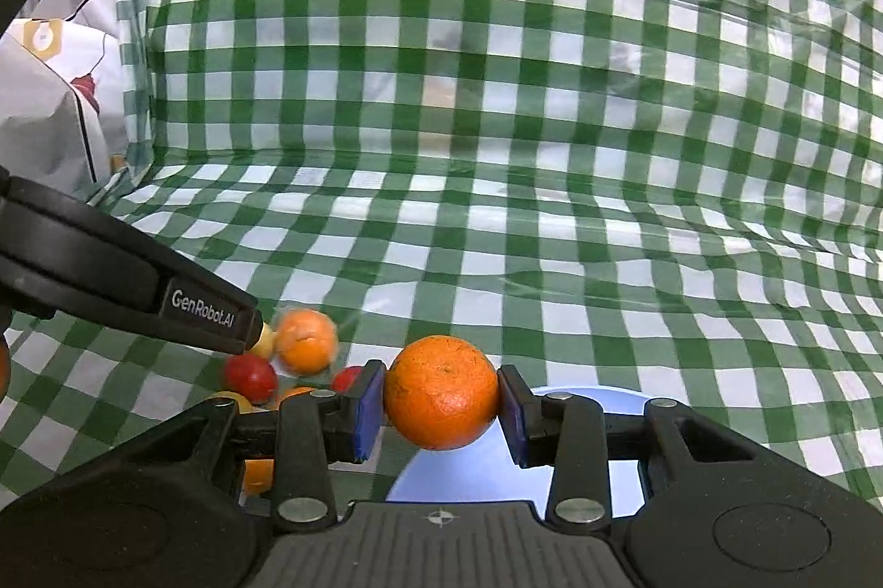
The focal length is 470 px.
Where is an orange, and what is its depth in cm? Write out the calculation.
Position in the image: (440, 391)
Opposite edges: (441, 335), (441, 449)
Span in pixels = 449 − 335 = 114 px
Physical span ≈ 3.3 cm
Depth = focal length × physical span / span in pixels = 470 × 3.3 / 114 = 13.6 cm
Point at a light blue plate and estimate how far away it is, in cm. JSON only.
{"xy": [476, 473], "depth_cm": 21.2}
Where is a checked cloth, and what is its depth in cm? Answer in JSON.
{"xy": [608, 113], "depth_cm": 43.7}
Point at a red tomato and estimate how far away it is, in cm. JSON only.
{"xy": [249, 374], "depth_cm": 24.4}
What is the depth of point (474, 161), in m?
0.477
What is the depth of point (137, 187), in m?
0.436
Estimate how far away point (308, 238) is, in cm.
38.3
